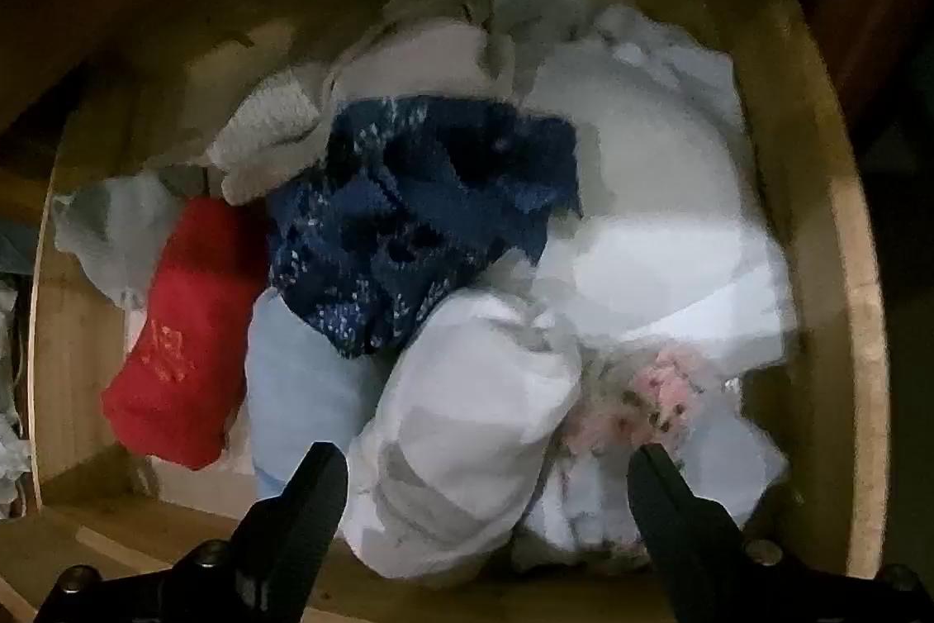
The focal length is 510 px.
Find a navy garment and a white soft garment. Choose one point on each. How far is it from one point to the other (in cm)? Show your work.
Navy garment: pixel (422, 192), depth ≈ 11.3 cm
White soft garment: pixel (445, 464), depth ≈ 13.3 cm
Offset across the image ≈ 6.8 cm
Depth offset = 13.3 − 11.3 = 2.0 cm
Straight-line distance = √(offset across the image² + depth offset²) = √(6.8² + 2.0²) = 7.1 cm
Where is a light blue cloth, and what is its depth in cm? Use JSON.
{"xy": [307, 393], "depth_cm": 16.8}
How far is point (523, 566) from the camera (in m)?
0.162
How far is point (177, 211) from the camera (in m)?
0.218
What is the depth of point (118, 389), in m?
0.196
